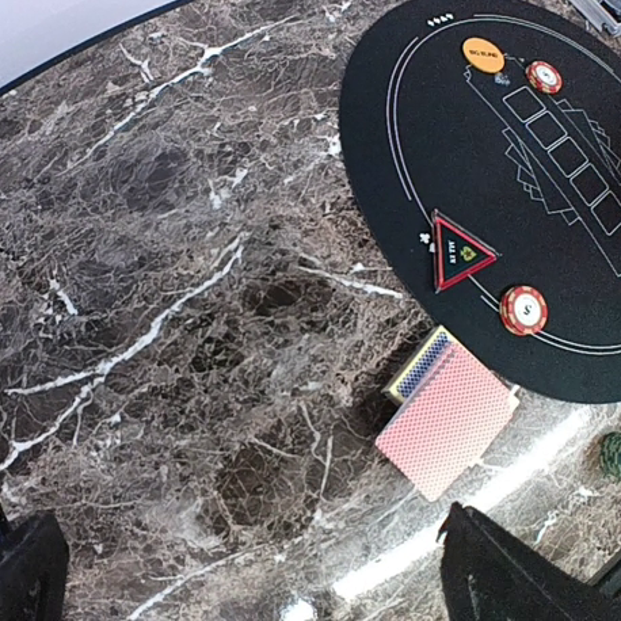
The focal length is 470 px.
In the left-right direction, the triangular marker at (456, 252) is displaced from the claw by 6.7 in right.
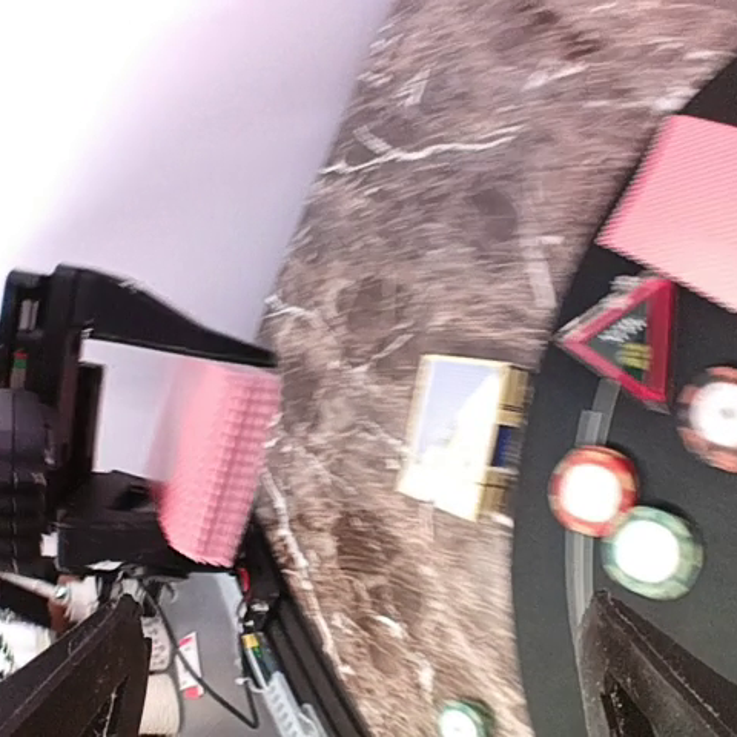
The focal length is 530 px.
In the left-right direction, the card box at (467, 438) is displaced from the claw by 2.3 in right.
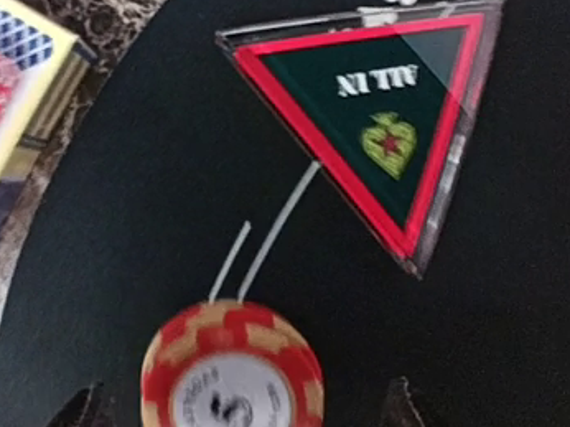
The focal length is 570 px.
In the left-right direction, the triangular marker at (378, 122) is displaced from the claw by 1.2 in right.
